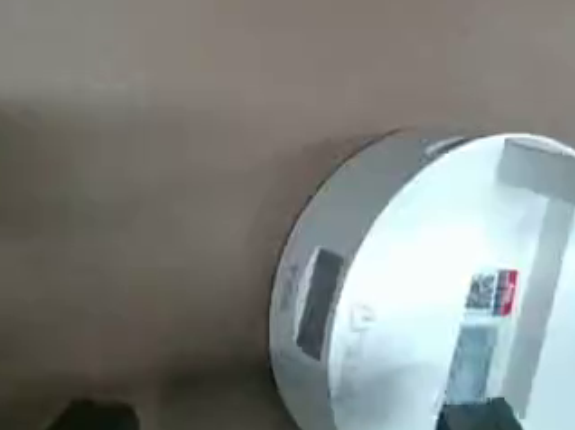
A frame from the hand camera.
### i need the depth for the spot at pixel 194,313
I need it in cm. Roughly is fine. Answer in a sentence.
The distance from the camera to the spot at pixel 194,313 is 20 centimeters.

### Check which of the spot at pixel 351,311 and the spot at pixel 337,73 is farther from the camera. Answer in a sentence.
Out of the spot at pixel 351,311 and the spot at pixel 337,73, the one further from the camera is the spot at pixel 337,73.

### From the camera, how far is the spot at pixel 127,44, in cm? Roughly is fine. Answer in a sentence.
Relative to the camera, the spot at pixel 127,44 sits at a depth of 18 centimeters.

### What's the camera's distance to the spot at pixel 103,177, in cm? Roughly is fine. Answer in a sentence.
From where the picture was taken, the spot at pixel 103,177 is about 18 centimeters away.

### Camera distance of the spot at pixel 443,232, in cm? Roughly is fine. Answer in a sentence.
Measured from the camera, the spot at pixel 443,232 is 19 centimeters away.

